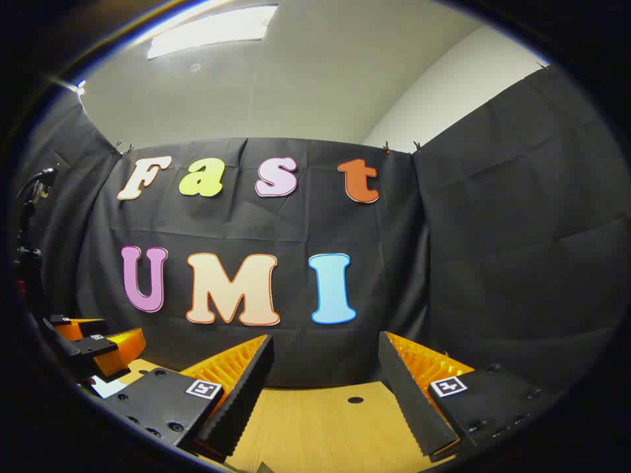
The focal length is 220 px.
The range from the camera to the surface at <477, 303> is 0.539 meters.
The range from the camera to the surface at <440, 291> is 0.728 meters.
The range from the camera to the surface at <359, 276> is 0.802 meters.
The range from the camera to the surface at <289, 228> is 0.851 meters.
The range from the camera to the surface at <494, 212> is 0.527 meters.
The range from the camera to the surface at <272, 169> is 0.942 meters.
